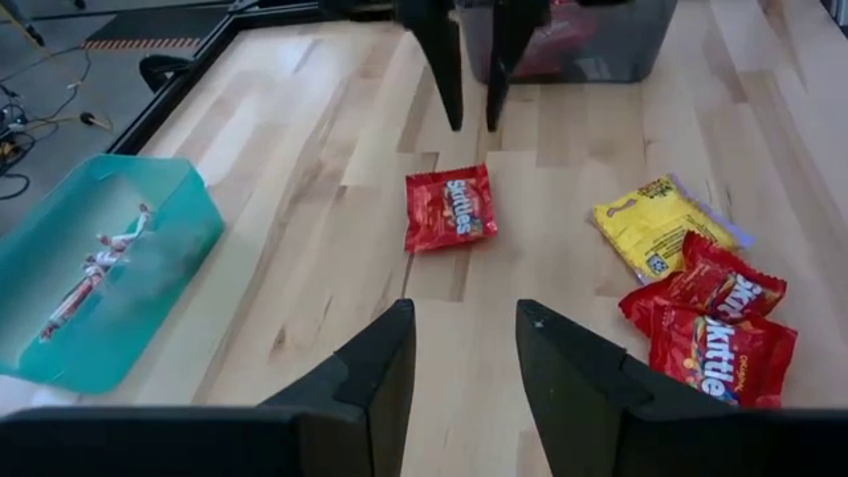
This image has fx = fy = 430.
Side to side, the width of the single red packet is about 6.8 centimetres.
The single red packet appears at a camera distance of 33.5 centimetres.
